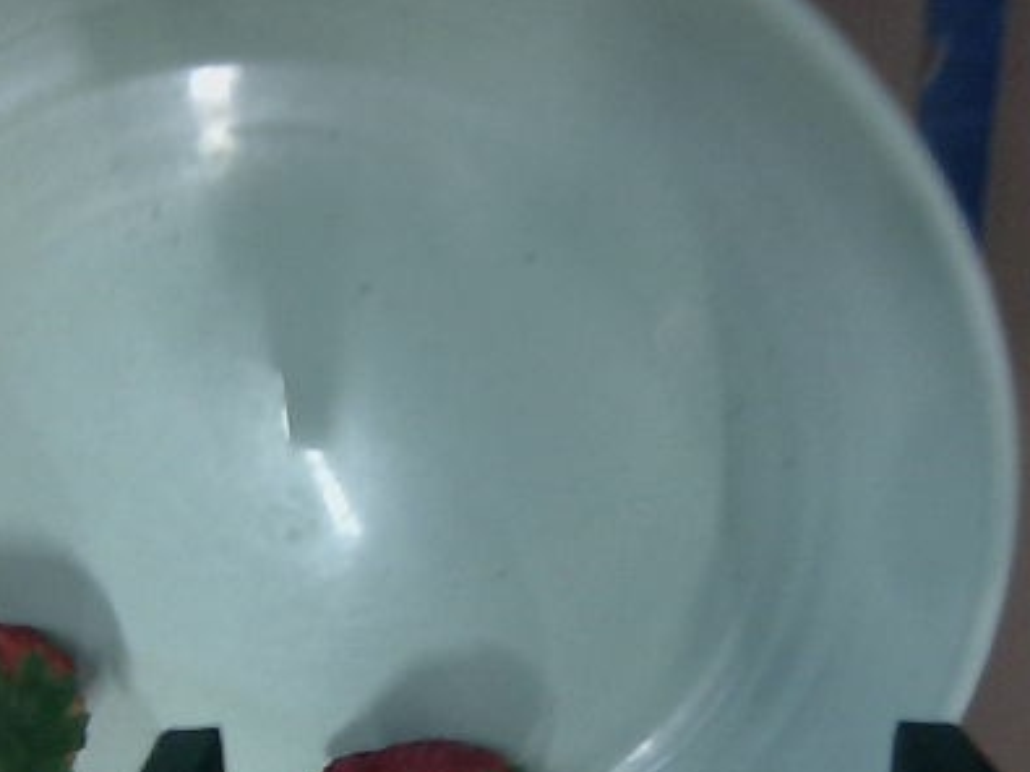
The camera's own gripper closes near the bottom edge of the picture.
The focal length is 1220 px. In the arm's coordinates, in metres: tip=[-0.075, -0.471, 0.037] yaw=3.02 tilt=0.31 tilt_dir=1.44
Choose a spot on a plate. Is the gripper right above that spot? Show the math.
Plate: at (376, 293)
Going straight down, the gripper lands at: (546, 600)
Error right in the image ≈ -0.024 m
Error up in the image ≈ 0.053 m
Image right, in the arm's axes = (cos(yaw), sin(yaw)) = (cos(3.02), sin(3.02)) = (-0.993, 0.121)
Image up, in the arm's axes = (-sin(yaw), cos(yaw)) = (-0.121, -0.993)
Move = error right * image right + error up * image up = -0.024 * (-0.993, 0.121) + 0.053 * (-0.121, -0.993) = (0.017, -0.056) m
Goal = tip + move = (-0.075, -0.471) + (0.017, -0.056) = (-0.058, -0.527) m
Distance to move = sqrt(0.017^2 + (-0.056)^2) = 0.059 m
Lined up (within 0.02 m)? 0.059 >= 0.02, so no
